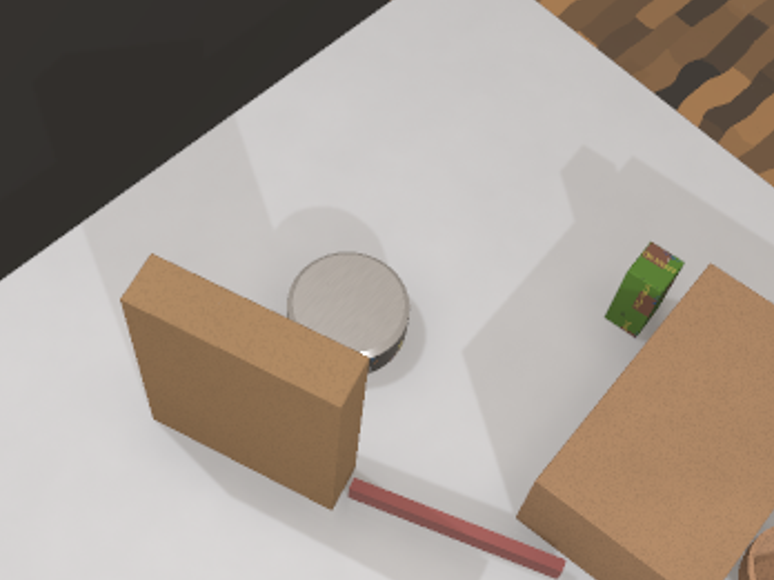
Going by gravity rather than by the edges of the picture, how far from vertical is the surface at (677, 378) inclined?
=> 90°
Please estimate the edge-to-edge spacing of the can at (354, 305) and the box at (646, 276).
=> 14.1 cm
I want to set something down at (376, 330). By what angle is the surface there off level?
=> 1°
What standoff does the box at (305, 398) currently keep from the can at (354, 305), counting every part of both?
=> 5.1 cm
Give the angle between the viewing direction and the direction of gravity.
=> 28°
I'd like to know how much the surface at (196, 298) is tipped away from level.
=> 0°
